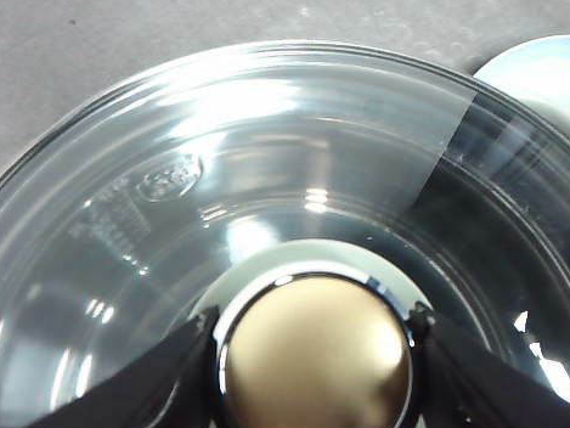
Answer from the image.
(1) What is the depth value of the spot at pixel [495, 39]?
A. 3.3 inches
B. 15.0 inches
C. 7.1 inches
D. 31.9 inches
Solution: B. 15.0 inches
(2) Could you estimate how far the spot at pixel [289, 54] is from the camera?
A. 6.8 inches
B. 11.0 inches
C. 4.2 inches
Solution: A. 6.8 inches
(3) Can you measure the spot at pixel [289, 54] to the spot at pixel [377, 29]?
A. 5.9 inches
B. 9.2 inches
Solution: B. 9.2 inches
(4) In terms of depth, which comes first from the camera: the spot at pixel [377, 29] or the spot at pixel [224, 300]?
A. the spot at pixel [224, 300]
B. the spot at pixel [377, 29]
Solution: A. the spot at pixel [224, 300]
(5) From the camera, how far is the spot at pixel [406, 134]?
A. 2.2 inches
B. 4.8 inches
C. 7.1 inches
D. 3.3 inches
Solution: C. 7.1 inches
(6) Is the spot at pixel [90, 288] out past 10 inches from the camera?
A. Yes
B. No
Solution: B. No
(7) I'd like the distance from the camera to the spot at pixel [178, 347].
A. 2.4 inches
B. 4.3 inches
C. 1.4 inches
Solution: B. 4.3 inches
